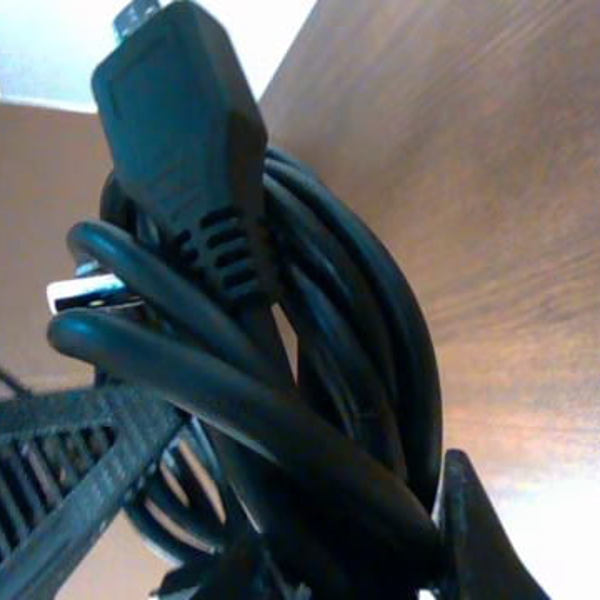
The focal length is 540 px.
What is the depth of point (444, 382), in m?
0.414
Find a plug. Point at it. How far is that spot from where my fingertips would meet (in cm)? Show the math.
Where the fingertips would meet: pixel (374, 496), depth ≈ 9.5 cm
Plug: pixel (174, 99), depth ≈ 11.4 cm
Forward = object depth - fingertip depth = 11.4 - 9.5 = 1.9 cm
Right of the fingertips ≈ -4.2 cm
Down from the fingertips ≈ -7.7 cm
Straight-line distance = sqrt(forward^2 + right^2 + down^2) = sqrt(1.9^2 + (-4.2)^2 + (-7.7)^2) = 9.0 cm
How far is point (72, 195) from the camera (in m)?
0.792
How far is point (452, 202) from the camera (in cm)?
40.5
